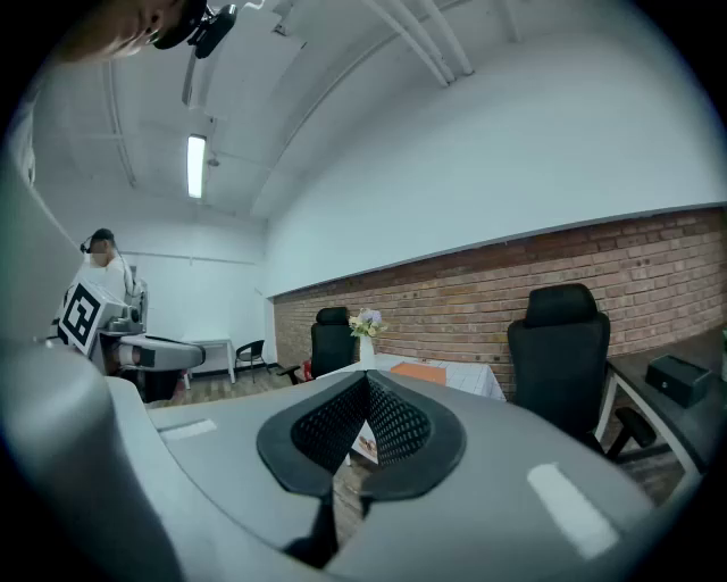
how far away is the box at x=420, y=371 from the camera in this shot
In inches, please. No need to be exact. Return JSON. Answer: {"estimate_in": 29}
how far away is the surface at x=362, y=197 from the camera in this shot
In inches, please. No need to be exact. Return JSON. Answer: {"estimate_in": 54}
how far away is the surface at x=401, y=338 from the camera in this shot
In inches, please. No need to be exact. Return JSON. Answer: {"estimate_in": 48}
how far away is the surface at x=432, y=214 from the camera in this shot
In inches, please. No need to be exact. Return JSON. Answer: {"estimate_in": 37}
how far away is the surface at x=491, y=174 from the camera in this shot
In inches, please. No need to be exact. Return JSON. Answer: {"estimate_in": 27}
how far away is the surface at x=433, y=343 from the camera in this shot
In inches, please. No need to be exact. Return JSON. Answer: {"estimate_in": 41}
